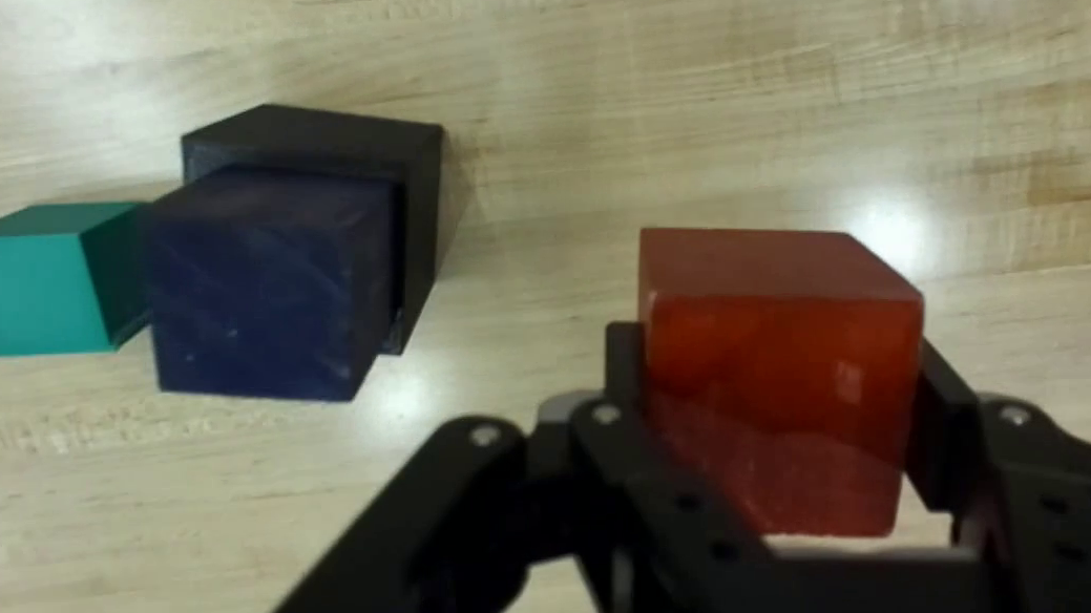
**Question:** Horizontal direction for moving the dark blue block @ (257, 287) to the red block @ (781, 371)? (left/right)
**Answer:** right

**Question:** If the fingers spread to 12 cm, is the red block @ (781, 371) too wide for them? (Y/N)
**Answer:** N.

